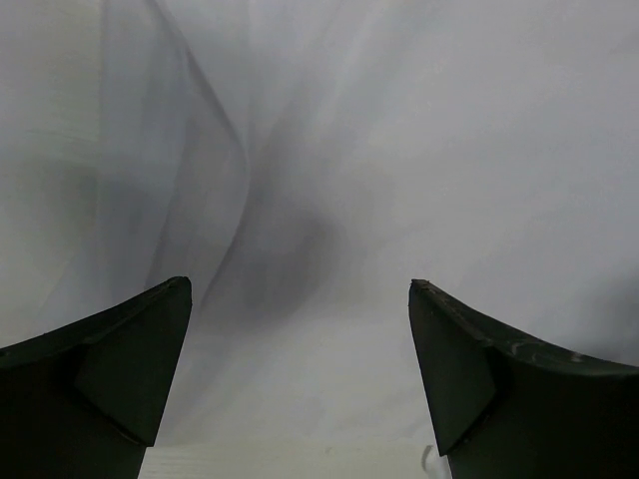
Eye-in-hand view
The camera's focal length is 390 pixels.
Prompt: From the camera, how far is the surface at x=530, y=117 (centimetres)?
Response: Around 20.7 centimetres.

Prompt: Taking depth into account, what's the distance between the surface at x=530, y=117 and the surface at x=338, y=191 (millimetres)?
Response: Somewhere around 110 millimetres.

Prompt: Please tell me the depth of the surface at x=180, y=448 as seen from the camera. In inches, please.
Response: 10.4 inches from the camera.

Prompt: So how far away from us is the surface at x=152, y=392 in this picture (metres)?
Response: I'd estimate 0.116 metres.

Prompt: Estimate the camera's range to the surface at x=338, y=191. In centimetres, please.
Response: 20.3 centimetres from the camera.

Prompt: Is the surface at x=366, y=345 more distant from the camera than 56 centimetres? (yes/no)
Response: No

